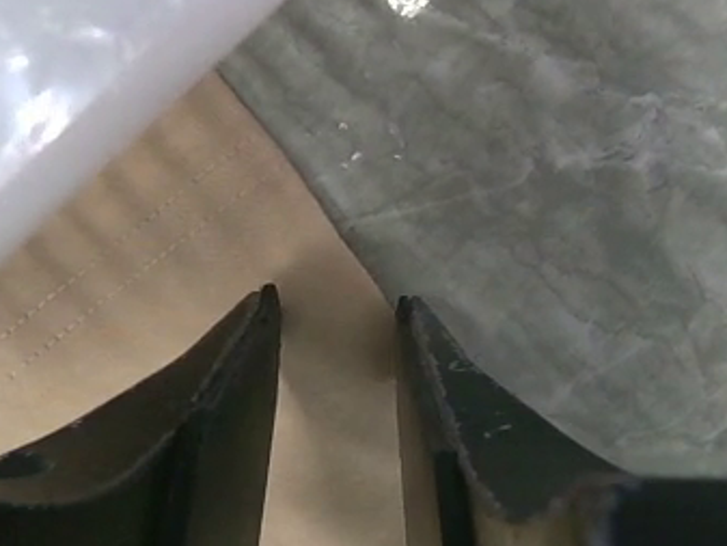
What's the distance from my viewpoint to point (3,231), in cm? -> approximately 12.1 centimetres
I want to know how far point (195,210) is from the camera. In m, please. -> approximately 0.155 metres
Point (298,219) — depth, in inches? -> approximately 6.0 inches
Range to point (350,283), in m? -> approximately 0.154 metres
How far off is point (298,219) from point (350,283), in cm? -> approximately 1.5 centimetres
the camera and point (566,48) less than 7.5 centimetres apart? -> no
